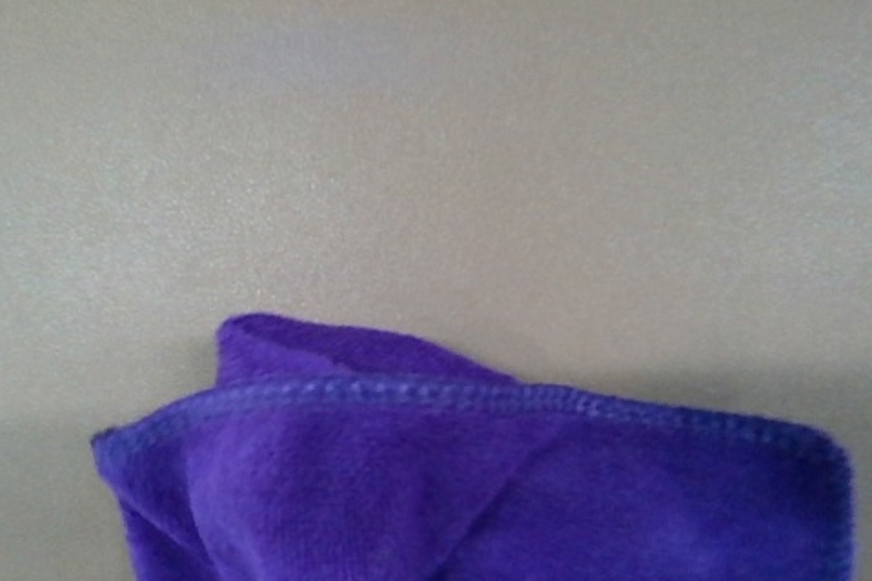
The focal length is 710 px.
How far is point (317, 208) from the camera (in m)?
0.16
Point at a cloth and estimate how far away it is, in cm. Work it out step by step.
Position in the image: (638, 558)
Endpoints: (133, 566), (849, 566)
Size in pixels = 849 - 133 = 716 px
True size ≈ 15.2 cm
Distance = focal length * true size / size in pixels = 710 * 15.2 / 716 = 15.1 cm
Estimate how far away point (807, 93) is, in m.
0.15
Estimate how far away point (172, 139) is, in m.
0.16
